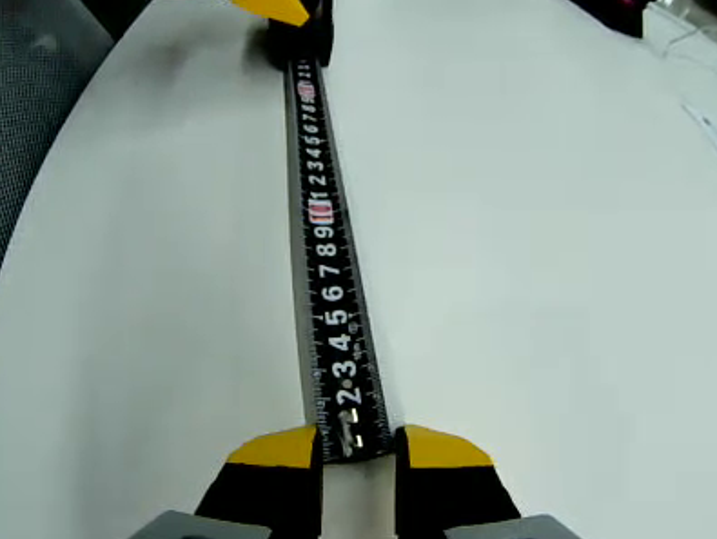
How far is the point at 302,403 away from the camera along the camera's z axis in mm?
135

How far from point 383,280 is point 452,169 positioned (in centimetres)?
7.6

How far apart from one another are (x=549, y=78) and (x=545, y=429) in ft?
0.839

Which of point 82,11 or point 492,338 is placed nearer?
point 492,338

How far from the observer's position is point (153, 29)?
28.4 centimetres

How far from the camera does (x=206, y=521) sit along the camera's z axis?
57 mm

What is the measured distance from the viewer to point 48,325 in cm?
13.8

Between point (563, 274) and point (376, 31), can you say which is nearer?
point (563, 274)

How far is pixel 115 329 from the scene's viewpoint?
0.465 ft

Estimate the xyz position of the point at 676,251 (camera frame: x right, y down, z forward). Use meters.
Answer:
(0.194, -0.006, 0.176)

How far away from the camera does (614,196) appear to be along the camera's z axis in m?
0.192

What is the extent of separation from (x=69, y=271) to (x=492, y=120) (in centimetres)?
25.5

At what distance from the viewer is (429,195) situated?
7.24 inches

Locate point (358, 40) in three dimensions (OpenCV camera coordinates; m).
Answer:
(0.000, -0.175, 0.258)

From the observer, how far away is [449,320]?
0.502 feet

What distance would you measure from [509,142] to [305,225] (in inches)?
5.29

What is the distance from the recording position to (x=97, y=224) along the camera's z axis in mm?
167

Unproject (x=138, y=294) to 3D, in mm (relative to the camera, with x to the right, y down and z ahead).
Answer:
(-97, 13, 150)

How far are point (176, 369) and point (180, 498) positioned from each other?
5.2 cm

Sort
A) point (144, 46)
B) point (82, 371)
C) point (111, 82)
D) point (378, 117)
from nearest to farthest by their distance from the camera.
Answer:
point (82, 371)
point (378, 117)
point (111, 82)
point (144, 46)

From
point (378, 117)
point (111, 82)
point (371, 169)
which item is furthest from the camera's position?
point (111, 82)

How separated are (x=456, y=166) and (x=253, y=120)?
0.390 ft
